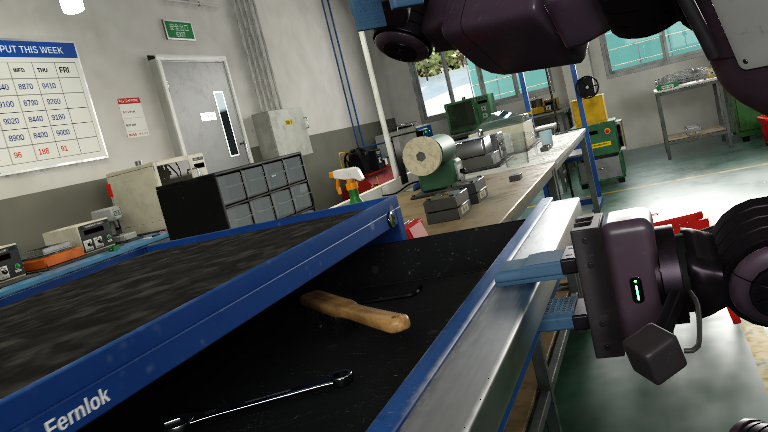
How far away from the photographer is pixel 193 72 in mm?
5820

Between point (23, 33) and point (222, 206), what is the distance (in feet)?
12.14

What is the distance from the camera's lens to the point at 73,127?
457.0cm

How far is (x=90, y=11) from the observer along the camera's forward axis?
4926 mm

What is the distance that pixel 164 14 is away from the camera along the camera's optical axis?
5700mm

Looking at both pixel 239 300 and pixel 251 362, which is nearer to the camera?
pixel 239 300

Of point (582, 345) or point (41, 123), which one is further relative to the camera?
point (41, 123)

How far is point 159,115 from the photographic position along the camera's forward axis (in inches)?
213.25

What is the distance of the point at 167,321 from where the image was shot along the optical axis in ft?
1.62

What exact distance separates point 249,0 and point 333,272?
21.288 ft

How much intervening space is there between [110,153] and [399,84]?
6.00 m

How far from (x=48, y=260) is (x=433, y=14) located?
3292 mm

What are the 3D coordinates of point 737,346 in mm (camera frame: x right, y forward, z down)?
(1283, 2466, 473)

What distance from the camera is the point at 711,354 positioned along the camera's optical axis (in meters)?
2.45

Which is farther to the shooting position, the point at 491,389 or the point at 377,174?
the point at 377,174

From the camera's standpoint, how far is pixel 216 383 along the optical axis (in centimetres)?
69.9

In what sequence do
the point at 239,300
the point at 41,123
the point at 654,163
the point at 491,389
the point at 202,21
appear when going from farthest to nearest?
the point at 654,163 > the point at 202,21 > the point at 41,123 > the point at 239,300 > the point at 491,389

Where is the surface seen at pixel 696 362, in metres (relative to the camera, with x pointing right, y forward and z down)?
(1.112, 2.419, 0.521)

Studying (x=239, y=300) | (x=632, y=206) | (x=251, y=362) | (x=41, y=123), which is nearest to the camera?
(x=239, y=300)

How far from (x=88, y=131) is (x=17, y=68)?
24.03 inches

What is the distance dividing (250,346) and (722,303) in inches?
20.97

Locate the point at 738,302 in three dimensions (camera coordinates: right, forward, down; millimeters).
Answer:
(230, 442, 56)

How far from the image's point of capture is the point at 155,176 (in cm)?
447.3
